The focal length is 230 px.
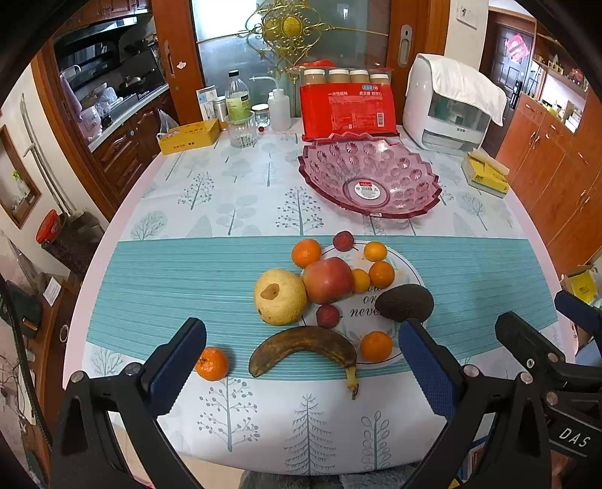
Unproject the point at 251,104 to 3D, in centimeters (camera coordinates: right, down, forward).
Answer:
(-15.2, -47.6, 60.8)

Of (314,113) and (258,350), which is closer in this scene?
(258,350)

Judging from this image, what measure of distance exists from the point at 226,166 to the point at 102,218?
1160 mm

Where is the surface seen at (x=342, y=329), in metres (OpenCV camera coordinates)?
(0.058, 0.101, 0.298)

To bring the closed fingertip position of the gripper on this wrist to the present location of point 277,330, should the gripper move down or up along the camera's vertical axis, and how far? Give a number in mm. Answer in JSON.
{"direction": "down", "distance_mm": 67}

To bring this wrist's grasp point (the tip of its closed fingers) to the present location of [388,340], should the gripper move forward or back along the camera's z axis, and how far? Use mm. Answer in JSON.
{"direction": "forward", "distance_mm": 127}

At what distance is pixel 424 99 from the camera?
1.472 ft

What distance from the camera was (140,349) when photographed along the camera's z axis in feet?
0.904

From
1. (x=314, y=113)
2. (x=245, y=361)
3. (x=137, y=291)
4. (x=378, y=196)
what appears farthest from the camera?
(x=314, y=113)

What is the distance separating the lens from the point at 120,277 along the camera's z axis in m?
0.347

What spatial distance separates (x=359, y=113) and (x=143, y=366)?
65.6 cm

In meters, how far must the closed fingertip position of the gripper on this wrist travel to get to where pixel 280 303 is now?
0.137

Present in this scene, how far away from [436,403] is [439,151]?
0.731 meters

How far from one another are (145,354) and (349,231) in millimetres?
394

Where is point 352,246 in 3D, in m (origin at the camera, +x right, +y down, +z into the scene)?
(0.087, -0.013, 0.373)

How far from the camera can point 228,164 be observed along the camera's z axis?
0.520 m

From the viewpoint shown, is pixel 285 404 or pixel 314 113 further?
pixel 314 113

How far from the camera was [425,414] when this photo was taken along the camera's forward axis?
22.0 cm

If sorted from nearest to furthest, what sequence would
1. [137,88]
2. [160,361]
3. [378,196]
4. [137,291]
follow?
[160,361]
[137,291]
[378,196]
[137,88]

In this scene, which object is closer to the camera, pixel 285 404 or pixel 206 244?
pixel 285 404

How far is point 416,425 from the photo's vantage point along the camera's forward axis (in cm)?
21.3

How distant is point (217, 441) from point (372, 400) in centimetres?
20.7

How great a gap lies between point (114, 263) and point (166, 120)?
1713mm

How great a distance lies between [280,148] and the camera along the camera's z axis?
0.556m

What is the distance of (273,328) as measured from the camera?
0.301 m

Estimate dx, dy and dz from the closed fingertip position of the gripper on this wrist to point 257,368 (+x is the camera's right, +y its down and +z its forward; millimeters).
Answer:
(-50, 102, 120)

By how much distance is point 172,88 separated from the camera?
567 mm
